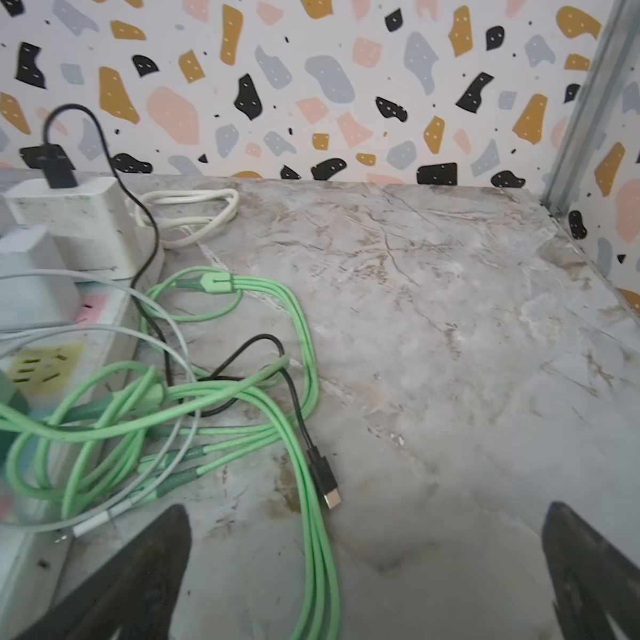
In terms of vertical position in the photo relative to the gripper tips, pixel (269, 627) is further down.
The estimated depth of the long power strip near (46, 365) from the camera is 0.192 m.
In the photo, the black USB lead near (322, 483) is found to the left of the gripper.
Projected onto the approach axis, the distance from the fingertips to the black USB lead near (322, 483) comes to 0.064 m.
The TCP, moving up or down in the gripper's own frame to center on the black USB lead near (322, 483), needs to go 0.062 m down.
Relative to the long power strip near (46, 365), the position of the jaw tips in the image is lower.
